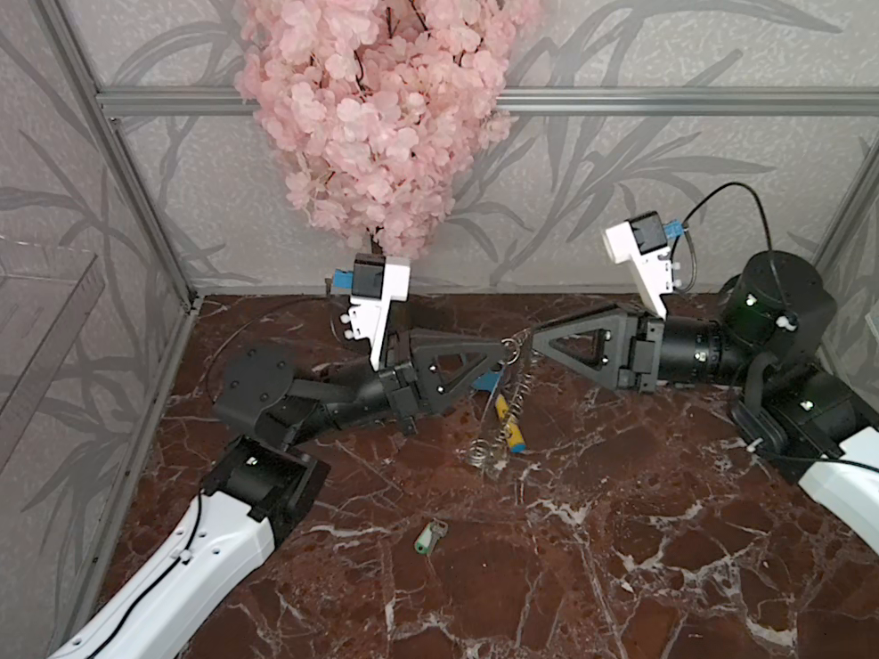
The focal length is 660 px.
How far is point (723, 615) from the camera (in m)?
0.86
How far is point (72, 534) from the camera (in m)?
0.94
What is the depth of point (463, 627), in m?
0.85
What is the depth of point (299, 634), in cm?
84.6
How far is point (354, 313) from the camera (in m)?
0.55
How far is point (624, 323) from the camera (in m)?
0.53
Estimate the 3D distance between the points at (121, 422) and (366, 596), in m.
0.52
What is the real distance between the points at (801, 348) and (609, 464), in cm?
53.2
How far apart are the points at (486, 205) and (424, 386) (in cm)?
64.4
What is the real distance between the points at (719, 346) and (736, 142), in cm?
63.0
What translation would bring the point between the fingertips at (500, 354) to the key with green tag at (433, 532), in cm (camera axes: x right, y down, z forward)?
-7.8, 25.5, 35.5
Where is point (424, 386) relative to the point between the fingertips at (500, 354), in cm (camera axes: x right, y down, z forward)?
-6.5, 2.6, -1.6
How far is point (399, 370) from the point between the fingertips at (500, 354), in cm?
9.8
